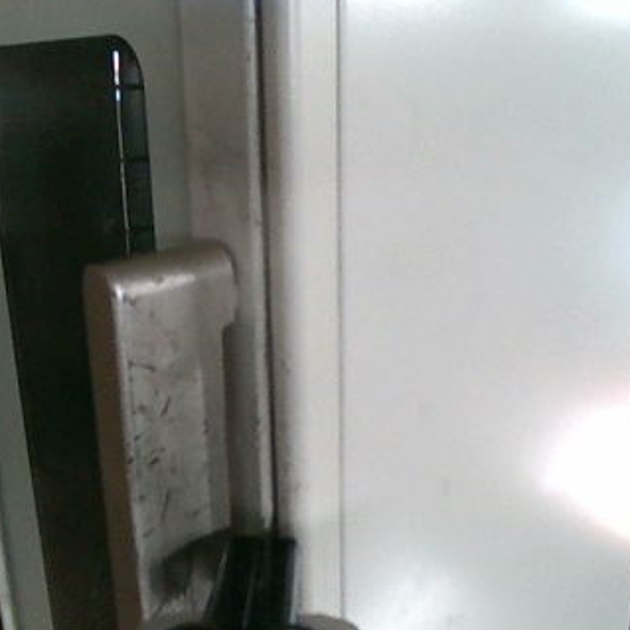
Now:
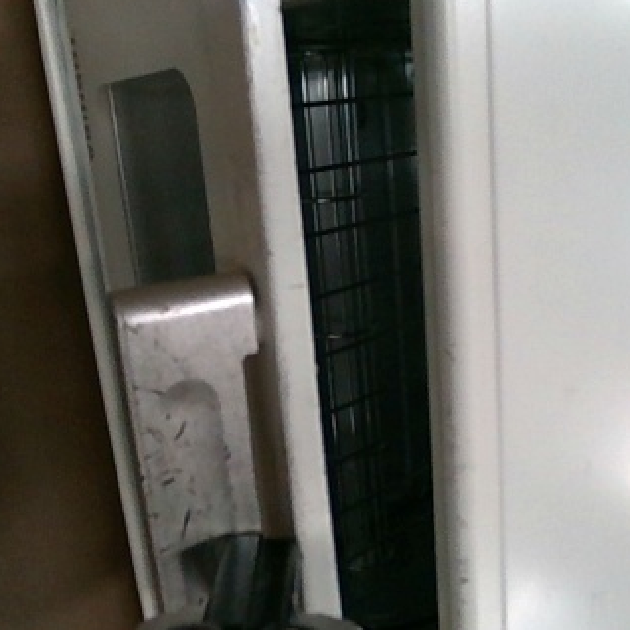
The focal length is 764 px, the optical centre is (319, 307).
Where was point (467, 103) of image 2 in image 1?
[310, 92]
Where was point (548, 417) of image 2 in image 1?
[399, 435]
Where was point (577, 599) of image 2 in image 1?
[430, 623]
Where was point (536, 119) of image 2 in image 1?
[394, 116]
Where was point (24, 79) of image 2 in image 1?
out of view
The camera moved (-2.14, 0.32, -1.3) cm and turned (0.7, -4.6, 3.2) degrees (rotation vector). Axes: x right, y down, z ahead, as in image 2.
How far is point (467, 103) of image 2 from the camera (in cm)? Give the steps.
Match in image 1: (310, 92)
Lens distortion: small
Corrected for the turn = (310, 92) rotated by (-0.7, 4.6, -3.2) degrees = (360, 101)
Disparity in x = 360 − 467 = -107 px
Pixels from centre = 360 − 319 = 41 px
Depth = (focal length × move right − pixels from centre × move ahead) / disparity = (764 × (-2.14) − 41 × (-1.3)) / (-107) = (-1634.96 − (-53.3)) / (-107) = -1581.66 / (-107) = 14.8 cm
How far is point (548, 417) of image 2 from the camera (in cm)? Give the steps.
Match in image 1: (399, 435)
Lens distortion: small
Corrected for the turn = (399, 435) rotated by (-0.7, 4.6, -3.2) degrees = (469, 440)
Disparity in x = 469 − 548 = -79 px
Pixels from centre = 469 − 319 = 150 px
Depth = (focal length × move right − pixels from centre × move ahead) / disparity = (764 × (-2.14) − 150 × (-1.3)) / (-79) = (-1634.96 − (-195)) / (-79) = -1439.96 / (-79) = 18.2 cm
